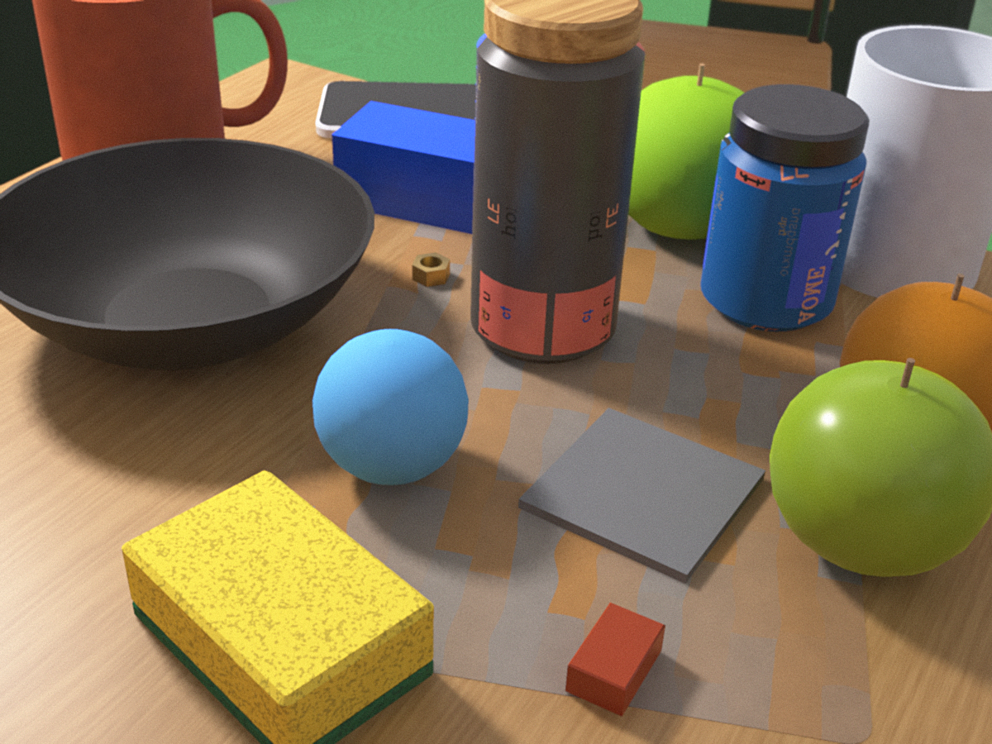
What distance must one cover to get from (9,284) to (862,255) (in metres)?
0.378

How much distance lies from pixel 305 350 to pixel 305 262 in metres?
0.053

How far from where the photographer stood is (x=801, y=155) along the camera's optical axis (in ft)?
1.652

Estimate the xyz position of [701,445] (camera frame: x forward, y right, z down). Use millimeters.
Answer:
(481, 79, 28)

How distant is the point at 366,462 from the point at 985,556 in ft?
0.728

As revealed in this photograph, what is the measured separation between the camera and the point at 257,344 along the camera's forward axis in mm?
492

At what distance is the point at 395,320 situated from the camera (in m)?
0.554

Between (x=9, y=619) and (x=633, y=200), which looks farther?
(x=633, y=200)

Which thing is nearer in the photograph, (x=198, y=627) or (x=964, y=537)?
(x=198, y=627)

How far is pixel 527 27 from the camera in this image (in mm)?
446

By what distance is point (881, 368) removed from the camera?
416mm

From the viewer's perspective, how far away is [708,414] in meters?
0.505

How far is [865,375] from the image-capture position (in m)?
0.412

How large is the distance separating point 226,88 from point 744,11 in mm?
2250

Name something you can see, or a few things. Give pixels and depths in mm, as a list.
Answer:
- bowl (178, 249): 585 mm
- jar (784, 206): 515 mm

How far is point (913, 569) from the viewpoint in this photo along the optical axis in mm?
408

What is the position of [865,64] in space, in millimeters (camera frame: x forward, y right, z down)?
(545, 162, -135)
